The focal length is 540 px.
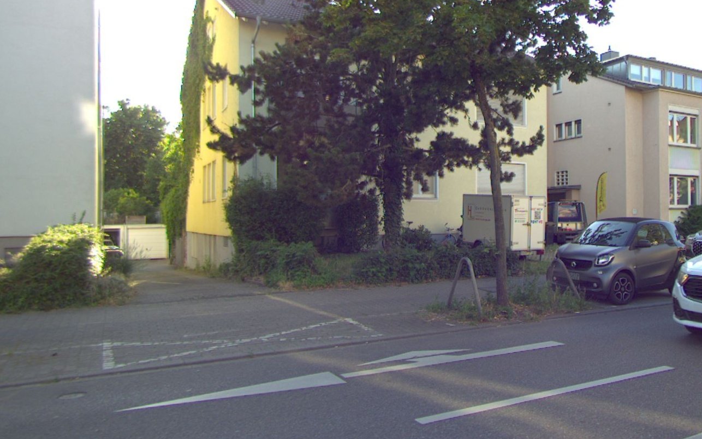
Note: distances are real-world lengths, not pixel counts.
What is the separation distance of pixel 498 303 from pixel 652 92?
22.0 m

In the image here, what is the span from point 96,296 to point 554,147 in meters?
26.0

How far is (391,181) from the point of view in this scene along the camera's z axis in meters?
13.1

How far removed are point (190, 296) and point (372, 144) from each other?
5711 mm

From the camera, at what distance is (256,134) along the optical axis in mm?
14260

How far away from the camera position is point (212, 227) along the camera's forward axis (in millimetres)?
22172

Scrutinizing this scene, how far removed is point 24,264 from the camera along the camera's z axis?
9726 millimetres

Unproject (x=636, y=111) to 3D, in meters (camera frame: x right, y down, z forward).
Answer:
(14.58, -5.32, 25.74)

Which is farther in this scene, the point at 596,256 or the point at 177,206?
the point at 177,206

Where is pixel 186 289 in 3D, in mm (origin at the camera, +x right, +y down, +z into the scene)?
(-3109, 1290, 10861)

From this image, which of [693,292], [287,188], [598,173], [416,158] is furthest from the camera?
[598,173]

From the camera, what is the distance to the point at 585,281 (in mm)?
9547

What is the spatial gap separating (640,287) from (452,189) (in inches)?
449

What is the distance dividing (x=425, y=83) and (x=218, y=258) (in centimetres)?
1234

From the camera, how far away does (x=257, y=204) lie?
611 inches

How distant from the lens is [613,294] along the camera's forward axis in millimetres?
9367

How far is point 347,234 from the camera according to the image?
17.7 m

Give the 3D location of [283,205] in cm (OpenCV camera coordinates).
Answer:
(-188, -39, 1570)

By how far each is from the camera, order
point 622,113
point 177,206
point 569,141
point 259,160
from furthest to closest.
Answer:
point 177,206 → point 569,141 → point 622,113 → point 259,160

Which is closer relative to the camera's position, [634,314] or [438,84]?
[634,314]

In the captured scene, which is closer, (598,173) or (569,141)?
(598,173)

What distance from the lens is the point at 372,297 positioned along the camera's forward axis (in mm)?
9809

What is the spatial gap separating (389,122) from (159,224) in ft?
96.6
